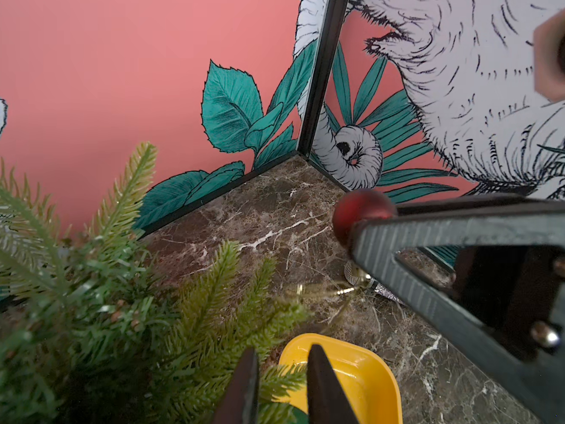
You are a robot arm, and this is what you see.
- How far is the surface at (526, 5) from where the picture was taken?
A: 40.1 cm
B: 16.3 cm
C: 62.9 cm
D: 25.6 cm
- A
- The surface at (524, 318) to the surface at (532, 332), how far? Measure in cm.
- 0.5 cm
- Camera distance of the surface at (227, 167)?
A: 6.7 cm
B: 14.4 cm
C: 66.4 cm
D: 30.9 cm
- C
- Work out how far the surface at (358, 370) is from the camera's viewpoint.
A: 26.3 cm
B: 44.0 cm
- B
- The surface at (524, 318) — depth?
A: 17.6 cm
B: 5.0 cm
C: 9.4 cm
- C
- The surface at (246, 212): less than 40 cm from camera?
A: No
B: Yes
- A
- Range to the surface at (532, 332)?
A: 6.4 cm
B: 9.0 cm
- B
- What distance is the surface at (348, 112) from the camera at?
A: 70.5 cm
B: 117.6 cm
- A
